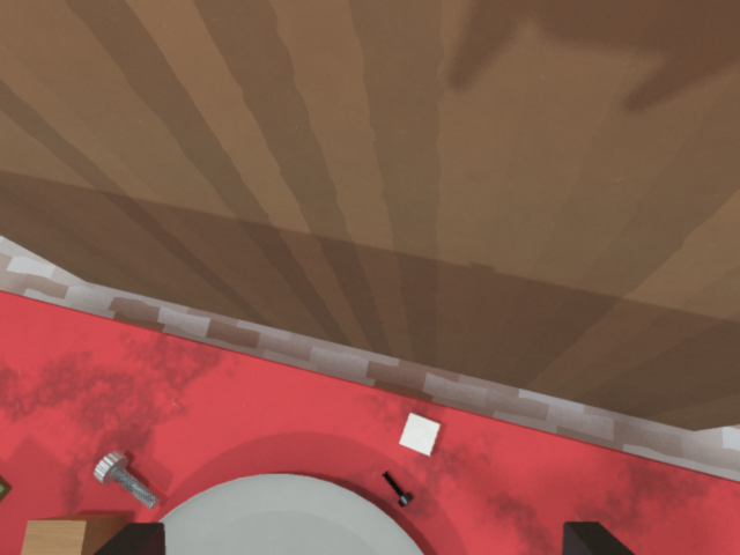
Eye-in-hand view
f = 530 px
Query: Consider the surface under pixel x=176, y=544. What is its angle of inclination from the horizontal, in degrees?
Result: 30 deg
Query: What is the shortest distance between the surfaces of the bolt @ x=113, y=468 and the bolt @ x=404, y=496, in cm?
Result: 17.0 cm
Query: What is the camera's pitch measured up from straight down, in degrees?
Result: 21 deg
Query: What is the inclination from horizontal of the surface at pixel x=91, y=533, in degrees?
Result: 90 deg
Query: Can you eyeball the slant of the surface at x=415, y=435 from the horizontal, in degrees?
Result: 0 deg
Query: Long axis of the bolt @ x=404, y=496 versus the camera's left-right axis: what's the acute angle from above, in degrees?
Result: 50 deg
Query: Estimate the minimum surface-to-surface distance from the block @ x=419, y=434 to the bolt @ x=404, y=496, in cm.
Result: 2.1 cm
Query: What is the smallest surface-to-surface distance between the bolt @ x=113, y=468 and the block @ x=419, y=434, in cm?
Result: 18.8 cm
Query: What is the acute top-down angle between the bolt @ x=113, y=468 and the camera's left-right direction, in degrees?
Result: 34 deg
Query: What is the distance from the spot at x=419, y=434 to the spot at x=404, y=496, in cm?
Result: 4.6 cm
